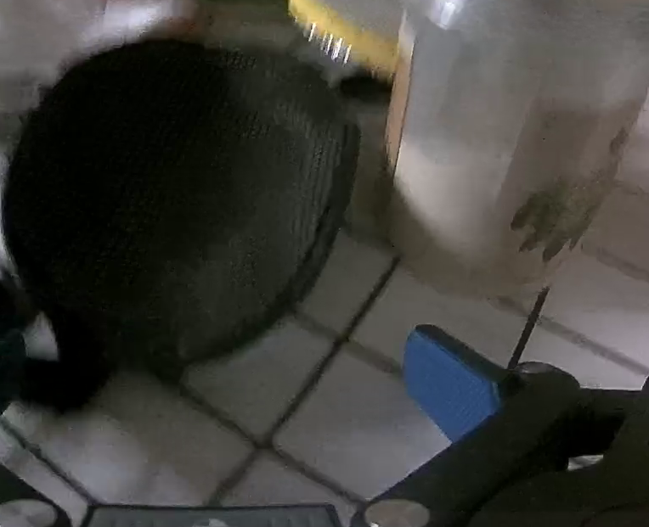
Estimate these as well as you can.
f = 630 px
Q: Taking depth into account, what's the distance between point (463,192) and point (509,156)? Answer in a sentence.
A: They're about 1.8 centimeters apart.
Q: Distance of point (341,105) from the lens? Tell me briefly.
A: 19.4 centimeters from the camera.
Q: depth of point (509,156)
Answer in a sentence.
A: The depth is 14.9 centimeters.
